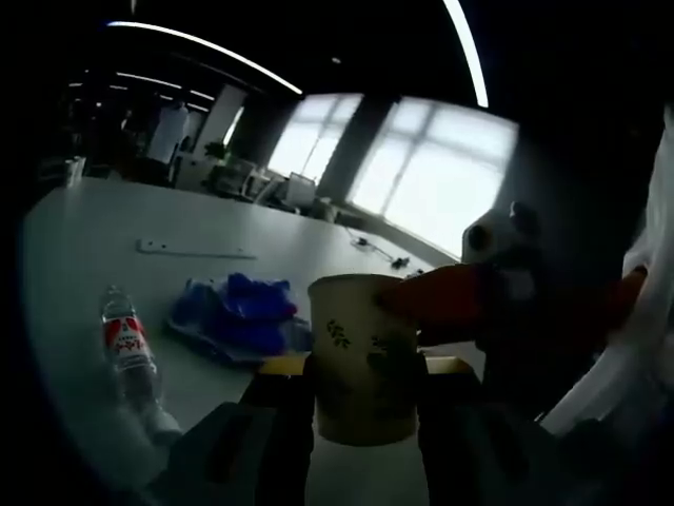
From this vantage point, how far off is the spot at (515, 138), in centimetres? Depth: 181.8 centimetres.
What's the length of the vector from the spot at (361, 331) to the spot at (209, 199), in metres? ~0.972 metres
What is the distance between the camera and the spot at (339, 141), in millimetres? The depth is 3109 millimetres.
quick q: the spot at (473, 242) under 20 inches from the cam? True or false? True
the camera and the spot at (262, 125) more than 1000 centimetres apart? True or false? False
